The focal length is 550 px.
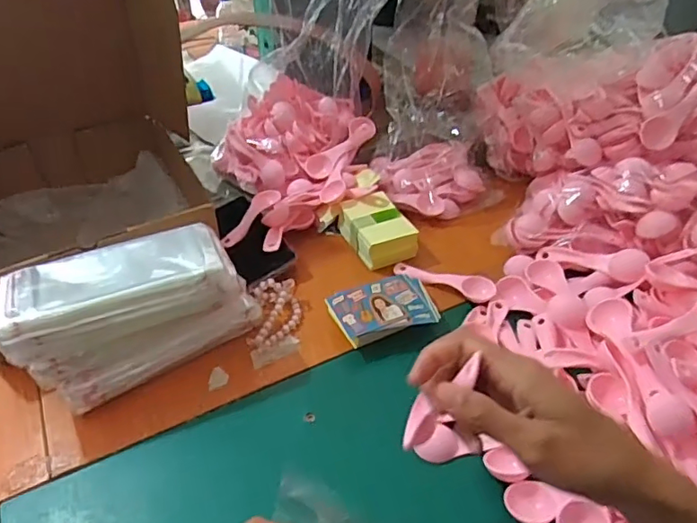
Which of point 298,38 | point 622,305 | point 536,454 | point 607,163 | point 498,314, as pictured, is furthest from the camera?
point 298,38

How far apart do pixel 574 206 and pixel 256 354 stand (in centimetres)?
38.3

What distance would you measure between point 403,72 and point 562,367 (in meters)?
0.428

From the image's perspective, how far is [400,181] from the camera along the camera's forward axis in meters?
0.713

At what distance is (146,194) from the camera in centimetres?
71.5

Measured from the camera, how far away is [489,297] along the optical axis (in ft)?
1.928

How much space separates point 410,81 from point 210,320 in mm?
414

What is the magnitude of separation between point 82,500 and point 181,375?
137 mm

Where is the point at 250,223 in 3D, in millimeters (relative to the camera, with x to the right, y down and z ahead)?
(-120, -47, 660)

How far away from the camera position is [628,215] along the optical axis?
585mm

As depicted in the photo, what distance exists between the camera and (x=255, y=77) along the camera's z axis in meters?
0.775

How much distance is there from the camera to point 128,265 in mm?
486

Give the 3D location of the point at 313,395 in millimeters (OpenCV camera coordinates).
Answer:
(-34, 126, 512)

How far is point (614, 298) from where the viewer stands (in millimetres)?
540

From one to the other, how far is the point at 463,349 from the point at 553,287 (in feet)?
1.059

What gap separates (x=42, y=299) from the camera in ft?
1.457

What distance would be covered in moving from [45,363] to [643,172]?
0.606 m

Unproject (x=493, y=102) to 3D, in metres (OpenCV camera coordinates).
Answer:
(0.197, -0.217, 0.761)

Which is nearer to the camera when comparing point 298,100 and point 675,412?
point 675,412

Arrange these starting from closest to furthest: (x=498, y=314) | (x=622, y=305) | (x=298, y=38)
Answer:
1. (x=622, y=305)
2. (x=498, y=314)
3. (x=298, y=38)

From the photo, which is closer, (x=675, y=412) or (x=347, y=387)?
(x=675, y=412)

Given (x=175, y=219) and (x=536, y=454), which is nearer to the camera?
(x=536, y=454)

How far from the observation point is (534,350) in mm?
528
